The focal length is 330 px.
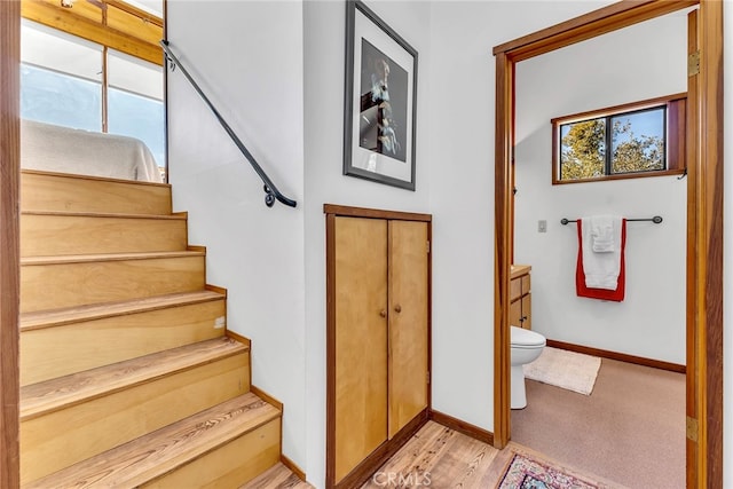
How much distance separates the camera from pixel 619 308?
2.86 m

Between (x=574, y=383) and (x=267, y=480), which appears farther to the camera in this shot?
(x=574, y=383)

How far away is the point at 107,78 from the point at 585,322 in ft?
19.6

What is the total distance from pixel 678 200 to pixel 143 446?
12.1 ft

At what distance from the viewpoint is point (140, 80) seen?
4.45 meters

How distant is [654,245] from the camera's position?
8.86 feet

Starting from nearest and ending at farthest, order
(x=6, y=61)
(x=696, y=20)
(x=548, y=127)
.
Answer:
(x=6, y=61)
(x=696, y=20)
(x=548, y=127)

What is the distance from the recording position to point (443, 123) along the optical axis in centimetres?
188

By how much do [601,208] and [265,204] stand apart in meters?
2.91

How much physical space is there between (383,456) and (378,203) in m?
1.21

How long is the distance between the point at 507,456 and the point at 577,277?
1976 millimetres

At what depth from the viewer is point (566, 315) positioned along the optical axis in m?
3.11

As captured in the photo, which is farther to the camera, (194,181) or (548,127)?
(548,127)

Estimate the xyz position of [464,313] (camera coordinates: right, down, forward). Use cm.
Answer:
(53, 37, 183)

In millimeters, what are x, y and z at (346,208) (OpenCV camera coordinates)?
(-84, -148, 1395)

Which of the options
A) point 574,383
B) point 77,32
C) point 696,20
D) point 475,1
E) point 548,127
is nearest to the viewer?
point 696,20

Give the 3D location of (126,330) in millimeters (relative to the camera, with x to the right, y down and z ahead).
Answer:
(-1008, 361, 1405)

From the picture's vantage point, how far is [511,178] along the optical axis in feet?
5.73

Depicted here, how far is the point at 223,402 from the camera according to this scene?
1503 mm

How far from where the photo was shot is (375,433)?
1.56 m

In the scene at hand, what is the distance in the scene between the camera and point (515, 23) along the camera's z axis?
5.35 ft

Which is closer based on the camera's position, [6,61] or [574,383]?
[6,61]

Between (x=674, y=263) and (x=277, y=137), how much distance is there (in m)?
3.09
